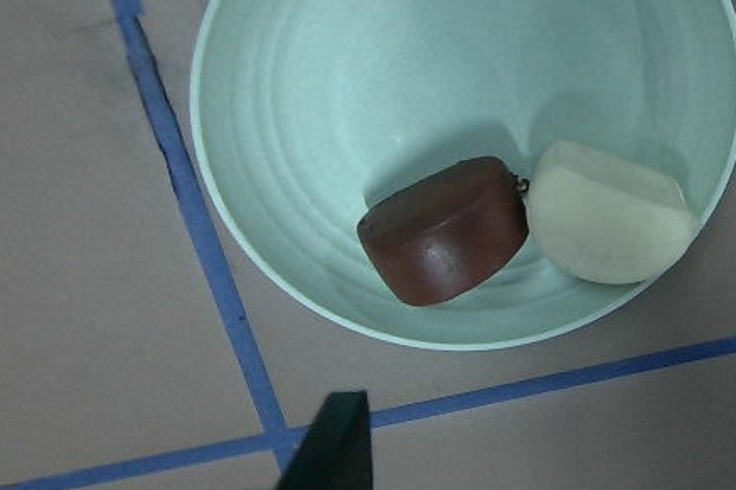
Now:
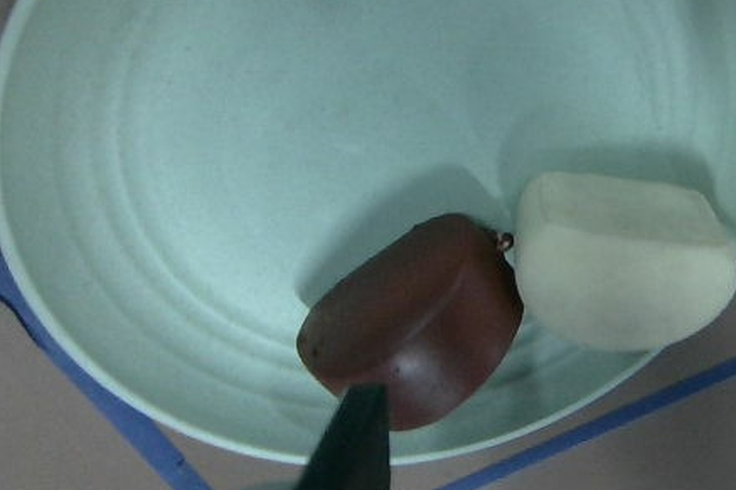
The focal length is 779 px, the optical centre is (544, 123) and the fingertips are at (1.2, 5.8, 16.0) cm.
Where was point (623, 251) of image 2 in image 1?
[608, 197]
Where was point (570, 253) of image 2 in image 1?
[568, 190]
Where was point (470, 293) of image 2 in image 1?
[491, 205]
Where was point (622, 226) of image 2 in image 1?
[610, 180]
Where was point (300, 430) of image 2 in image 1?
[342, 299]
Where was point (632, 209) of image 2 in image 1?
[621, 173]
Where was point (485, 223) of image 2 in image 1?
[512, 169]
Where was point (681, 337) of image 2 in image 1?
[642, 278]
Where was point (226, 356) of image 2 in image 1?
[302, 229]
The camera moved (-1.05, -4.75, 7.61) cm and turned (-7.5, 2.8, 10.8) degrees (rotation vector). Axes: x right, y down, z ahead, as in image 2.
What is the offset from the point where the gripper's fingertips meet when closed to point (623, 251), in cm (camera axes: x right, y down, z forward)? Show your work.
In image 1: (608, 197)
Lens distortion: small
Corrected for the turn = (608, 197) rotated by (7.5, -2.8, -10.8) degrees = (573, 86)
Disparity in y = 86 − 251 = -165 px
Pixels from centre = 86 − 123 = -37 px
Depth = (focal length × move down − pixels from centre × move ahead) / disparity = (779 × (-4.75) − (-37) × 7.61) / (-165) = (-3700.25 − (-281.57)) / (-165) = -3418.68 / (-165) = 20.7 cm
Right of the camera = (x − centre x) × depth / focal length = (623 − 544) × 20.7 / 779 = 2.1 cm
Down from the camera = (y − centre y) × depth / focal length = (251 − 123) × 20.7 / 779 = 3.4 cm
Offset = (right, down, depth) − fingertips = (2.1, 3.4, 20.7) − (1.2, 5.8, 16.0) = (0.9, -2.4, 4.7) cm
Would the fingertips close on that exact spot? no
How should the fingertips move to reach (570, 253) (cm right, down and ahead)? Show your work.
In image 1: (568, 190)
Lens distortion: small
Corrected for the turn = (568, 190) rotated by (7.5, -2.8, -10.8) degrees = (533, 86)
Disparity in y = 86 − 253 = -167 px
Pixels from centre = 86 − 123 = -37 px
Depth = (focal length × move down − pixels from centre × move ahead) / disparity = (779 × (-4.75) − (-37) × 7.61) / (-167) = (-3700.25 − (-281.57)) / (-167) = -3418.68 / (-167) = 20.5 cm
Right of the camera = (x − centre x) × depth / focal length = (570 − 544) × 20.5 / 779 = 0.7 cm
Down from the camera = (y − centre y) × depth / focal length = (253 − 123) × 20.5 / 779 = 3.4 cm
Offset = (right, down, depth) − fingertips = (0.7, 3.4, 20.5) − (1.2, 5.8, 16.0) = (-0.5, -2.4, 4.5) cm
Would the fingertips close on that exact spot? no
